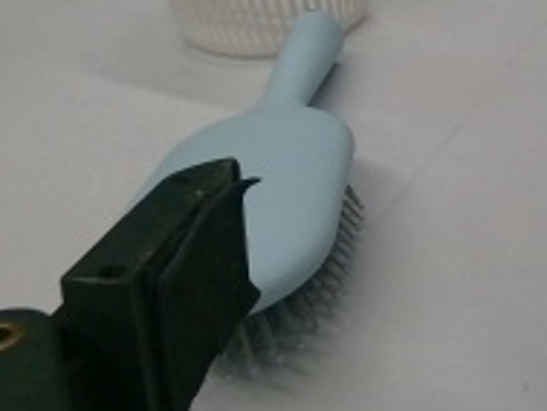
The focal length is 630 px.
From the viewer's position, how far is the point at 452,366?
0.178m

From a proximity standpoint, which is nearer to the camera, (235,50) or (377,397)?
(377,397)

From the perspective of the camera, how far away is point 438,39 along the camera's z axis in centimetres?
33.9

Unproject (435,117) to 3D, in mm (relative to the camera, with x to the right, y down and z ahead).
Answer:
(74, -40, 280)

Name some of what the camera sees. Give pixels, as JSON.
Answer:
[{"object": "brush", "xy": [267, 183]}]

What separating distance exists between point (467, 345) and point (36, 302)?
0.156 m

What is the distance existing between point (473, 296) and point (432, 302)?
13mm

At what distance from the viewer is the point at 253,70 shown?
0.361 meters

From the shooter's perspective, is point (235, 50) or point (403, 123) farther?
point (235, 50)

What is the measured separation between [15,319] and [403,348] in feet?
0.446

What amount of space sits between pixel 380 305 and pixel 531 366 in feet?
0.171

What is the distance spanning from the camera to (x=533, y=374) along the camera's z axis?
16.8 cm

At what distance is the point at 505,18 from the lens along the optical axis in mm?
342

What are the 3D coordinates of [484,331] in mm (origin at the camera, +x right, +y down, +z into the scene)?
(64, 39, 184)

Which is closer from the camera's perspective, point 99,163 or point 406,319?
point 406,319

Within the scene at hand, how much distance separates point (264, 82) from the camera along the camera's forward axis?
1.138 ft

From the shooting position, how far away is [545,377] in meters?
0.166

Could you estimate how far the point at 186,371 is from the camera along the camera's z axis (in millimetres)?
81
